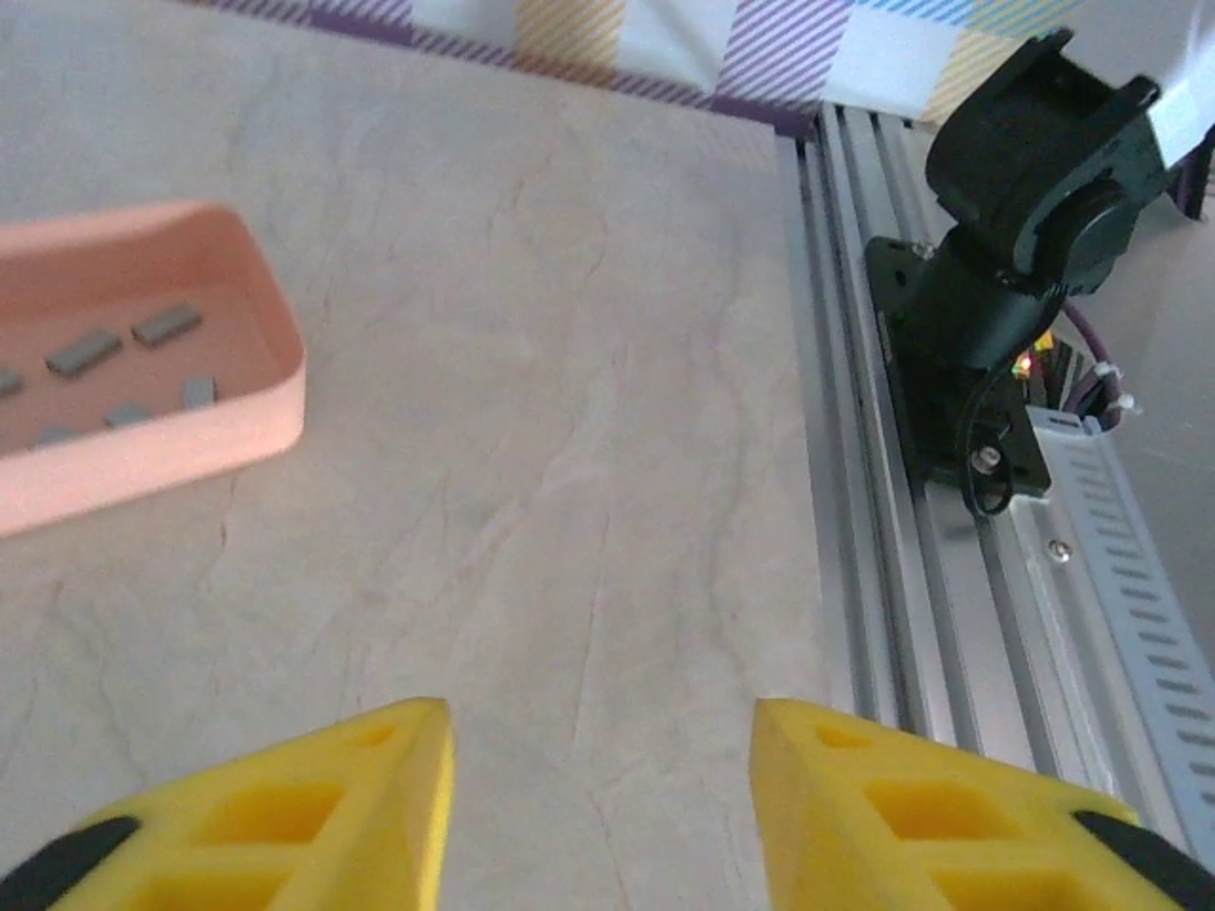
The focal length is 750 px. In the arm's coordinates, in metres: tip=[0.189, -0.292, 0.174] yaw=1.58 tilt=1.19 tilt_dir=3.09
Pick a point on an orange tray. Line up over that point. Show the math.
Orange tray: pixel (209, 427)
Going straight down, the gripper lands: below the picture
Gap right in the picture ≈ -0.127 m
Gap up in the picture ≈ 0.154 m
Picture right, in the arm's axes = (cos(yaw), sin(yaw)) = (cos(1.58), sin(1.58)) = (-0.009, 1.000)
Picture up, in the arm's axes = (-sin(yaw), cos(yaw)) = (-1.000, -0.009)
Move = gap right × picture right + gap up × picture up = -0.127 × (-0.009, 1.000) + 0.154 × (-1.000, -0.009) = (-0.153, -0.128) m
Target = tip + move = (0.189, -0.292) + (-0.153, -0.128) = (0.036, -0.420) m
Length of the move = √((-0.153)² + (-0.128)²) = 0.199 m
Lined up before the move (within 0.02 m)? 0.199 ≥ 0.02, so no
